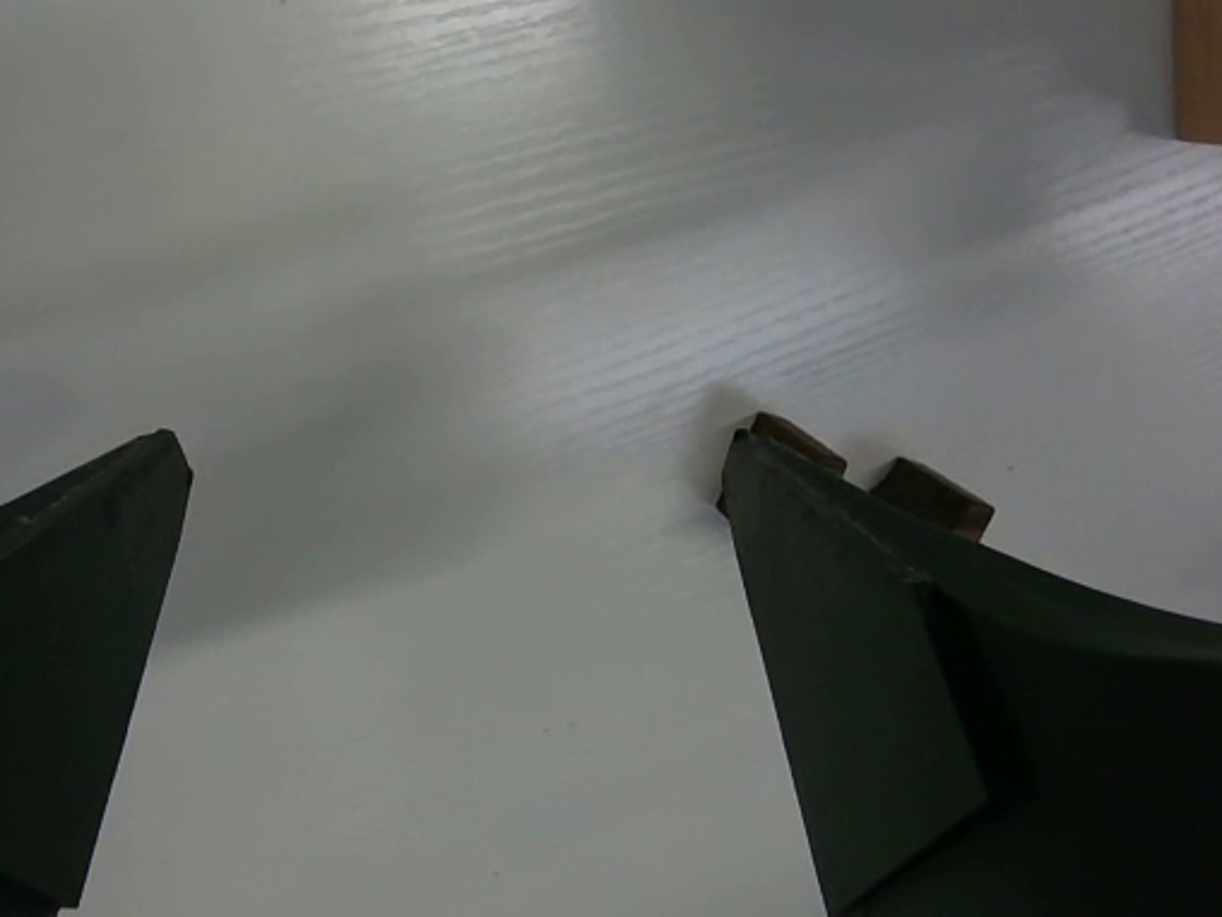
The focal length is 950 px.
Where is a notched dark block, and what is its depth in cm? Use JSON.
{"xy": [924, 494], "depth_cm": 25.3}
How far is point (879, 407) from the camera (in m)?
0.258
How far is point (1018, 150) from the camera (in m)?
0.245
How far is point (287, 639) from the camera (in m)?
0.233
